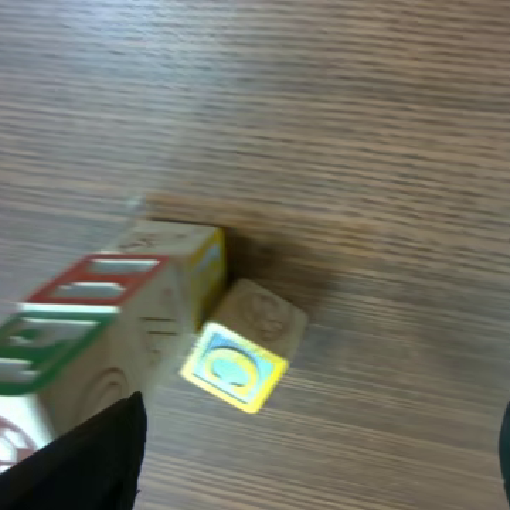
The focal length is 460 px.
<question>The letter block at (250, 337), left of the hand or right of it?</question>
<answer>Left</answer>
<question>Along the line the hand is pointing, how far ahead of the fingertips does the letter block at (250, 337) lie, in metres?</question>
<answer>0.052 m</answer>
